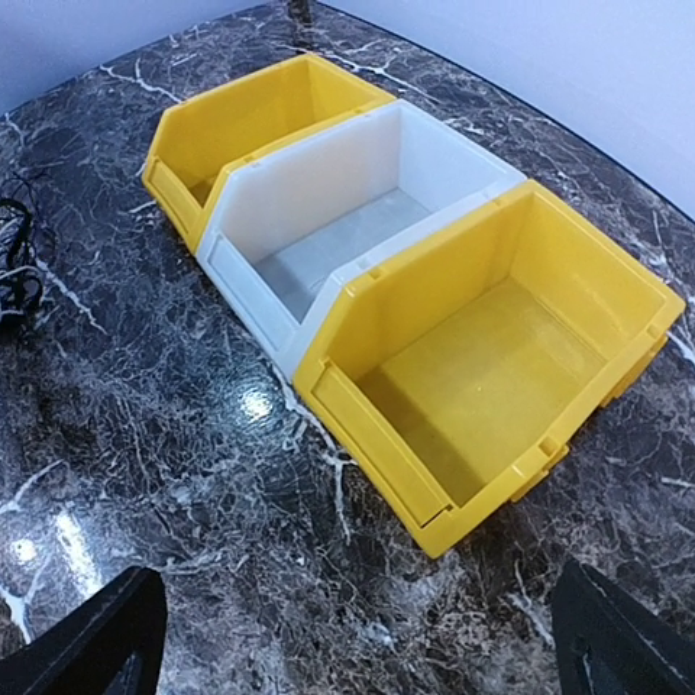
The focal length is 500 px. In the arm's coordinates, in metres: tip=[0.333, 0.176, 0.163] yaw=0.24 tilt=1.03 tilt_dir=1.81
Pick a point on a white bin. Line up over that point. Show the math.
White bin: at (330, 206)
Where the gripper would land: (362, 623)
Error right in the picture: about -0.020 m
Error up in the picture: about 0.275 m
Picture right, in the arm's axes = (cos(yaw), sin(yaw)) = (cos(0.24), sin(0.24)) = (0.971, 0.238)
Picture up, in the arm's axes = (-sin(yaw), cos(yaw)) = (-0.238, 0.971)
Move = error right * picture right + error up * picture up = -0.020 * (0.971, 0.238) + 0.275 * (-0.238, 0.971) = (-0.085, 0.262) m
Target = tip + move = (0.333, 0.176) + (-0.085, 0.262) = (0.248, 0.438) m
Length of the move = sqrt((-0.085)^2 + 0.262^2) = 0.275 m
Lined up already (within 0.02 m)? 0.275 >= 0.02, so no
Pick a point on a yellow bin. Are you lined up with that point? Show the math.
Yellow bin: at (455, 365)
Where the gripper would land: (362, 623)
Error right in the picture: about 0.057 m
Error up in the picture: about 0.147 m
Picture right, in the arm's axes = (cos(yaw), sin(yaw)) = (cos(0.24), sin(0.24)) = (0.971, 0.238)
Picture up, in the arm's axes = (-sin(yaw), cos(yaw)) = (-0.238, 0.971)
Move = error right * picture right + error up * picture up = 0.057 * (0.971, 0.238) + 0.147 * (-0.238, 0.971) = (0.020, 0.156) m
Target = tip + move = (0.333, 0.176) + (0.020, 0.156) = (0.353, 0.332) m
Length of the move = sqrt(0.020^2 + 0.156^2) = 0.157 m
Lined up (within 0.02 m)? 0.157 >= 0.02, so no
